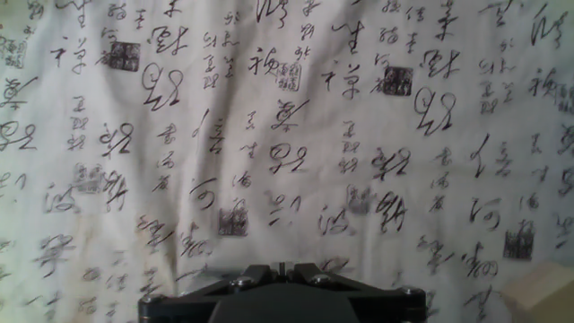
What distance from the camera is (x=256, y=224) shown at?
0.42 m

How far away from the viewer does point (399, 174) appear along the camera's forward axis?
0.43m

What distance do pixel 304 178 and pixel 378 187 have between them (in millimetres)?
79

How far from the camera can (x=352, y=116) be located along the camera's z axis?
0.43 meters

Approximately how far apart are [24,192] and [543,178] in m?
0.54

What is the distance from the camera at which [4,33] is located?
1.407ft

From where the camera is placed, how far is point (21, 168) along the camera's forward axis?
422 mm

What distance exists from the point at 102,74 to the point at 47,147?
0.09 meters

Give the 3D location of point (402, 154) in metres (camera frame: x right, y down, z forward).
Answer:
(0.119, -0.003, 0.429)

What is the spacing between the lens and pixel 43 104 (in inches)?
16.80

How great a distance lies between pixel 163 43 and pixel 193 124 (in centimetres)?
9.2

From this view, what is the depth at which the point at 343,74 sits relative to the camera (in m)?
0.43

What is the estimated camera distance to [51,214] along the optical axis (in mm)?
420

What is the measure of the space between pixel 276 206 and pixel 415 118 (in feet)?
0.57

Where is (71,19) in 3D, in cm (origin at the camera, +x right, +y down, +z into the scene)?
(-23.1, -14.6, 43.0)

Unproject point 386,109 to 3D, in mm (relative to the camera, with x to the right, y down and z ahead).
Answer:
(103, -52, 431)

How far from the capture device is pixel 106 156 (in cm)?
42.4

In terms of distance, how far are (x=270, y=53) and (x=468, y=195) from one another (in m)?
0.26
